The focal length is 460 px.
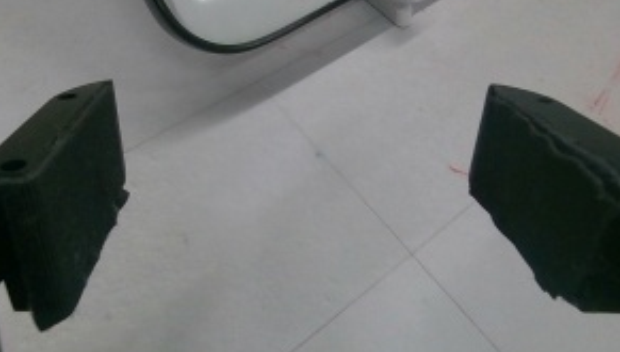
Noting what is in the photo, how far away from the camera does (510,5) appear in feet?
0.79

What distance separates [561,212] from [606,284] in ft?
0.04

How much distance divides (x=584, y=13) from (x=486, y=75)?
77 millimetres

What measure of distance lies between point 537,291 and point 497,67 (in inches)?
4.02

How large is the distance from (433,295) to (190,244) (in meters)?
0.08

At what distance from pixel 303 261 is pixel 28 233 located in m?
0.10

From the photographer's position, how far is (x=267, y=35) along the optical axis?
0.17 m

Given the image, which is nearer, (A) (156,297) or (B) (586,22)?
(A) (156,297)

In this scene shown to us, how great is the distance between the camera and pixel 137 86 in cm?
18.5

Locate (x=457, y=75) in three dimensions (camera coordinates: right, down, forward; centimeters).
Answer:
(6.5, -4.5, 21.1)

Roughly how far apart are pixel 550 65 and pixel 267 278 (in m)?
0.17

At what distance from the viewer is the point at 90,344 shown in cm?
13.8

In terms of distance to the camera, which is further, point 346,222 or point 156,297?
point 346,222

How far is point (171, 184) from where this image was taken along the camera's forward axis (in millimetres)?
167

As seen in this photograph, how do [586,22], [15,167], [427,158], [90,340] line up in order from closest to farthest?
[15,167]
[90,340]
[427,158]
[586,22]

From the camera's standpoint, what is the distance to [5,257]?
70 millimetres

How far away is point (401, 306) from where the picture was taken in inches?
6.24

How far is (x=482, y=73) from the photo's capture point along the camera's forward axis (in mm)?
214

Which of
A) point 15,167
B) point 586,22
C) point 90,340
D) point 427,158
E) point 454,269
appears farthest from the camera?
point 586,22

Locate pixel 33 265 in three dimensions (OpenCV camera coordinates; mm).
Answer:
(-44, 14, 70)

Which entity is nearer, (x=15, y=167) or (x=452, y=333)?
(x=15, y=167)

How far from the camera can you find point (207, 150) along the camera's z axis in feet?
0.58

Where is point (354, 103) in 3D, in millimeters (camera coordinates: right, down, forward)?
(18, -31, 196)
